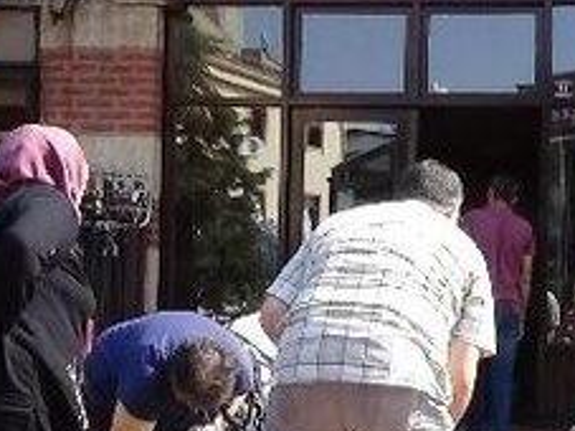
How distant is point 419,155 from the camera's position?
11523 millimetres

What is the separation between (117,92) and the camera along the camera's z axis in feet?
37.9

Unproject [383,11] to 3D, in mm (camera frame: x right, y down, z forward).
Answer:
(683, -1444, 11439)

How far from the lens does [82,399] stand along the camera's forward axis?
218 inches

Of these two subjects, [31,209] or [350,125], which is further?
[350,125]

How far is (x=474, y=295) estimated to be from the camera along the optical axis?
4.88m

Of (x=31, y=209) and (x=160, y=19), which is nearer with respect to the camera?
(x=31, y=209)

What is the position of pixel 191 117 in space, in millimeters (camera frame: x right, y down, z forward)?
(-680, -696, 11727)

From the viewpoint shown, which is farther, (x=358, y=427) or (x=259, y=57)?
(x=259, y=57)

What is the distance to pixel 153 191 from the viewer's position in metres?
11.5

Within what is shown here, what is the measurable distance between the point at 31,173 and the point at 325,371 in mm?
1111

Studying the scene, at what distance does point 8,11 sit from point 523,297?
435 centimetres

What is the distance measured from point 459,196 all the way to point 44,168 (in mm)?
1300

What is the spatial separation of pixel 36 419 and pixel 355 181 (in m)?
6.77

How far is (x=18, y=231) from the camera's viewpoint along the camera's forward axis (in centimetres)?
475

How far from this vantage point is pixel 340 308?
4686mm

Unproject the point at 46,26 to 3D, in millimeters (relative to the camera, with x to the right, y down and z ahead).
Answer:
(-1681, -1326, 11711)

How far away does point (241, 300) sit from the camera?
11673 mm

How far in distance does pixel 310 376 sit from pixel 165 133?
7171 mm

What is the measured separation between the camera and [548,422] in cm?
1115

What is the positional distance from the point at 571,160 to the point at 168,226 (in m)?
2.90
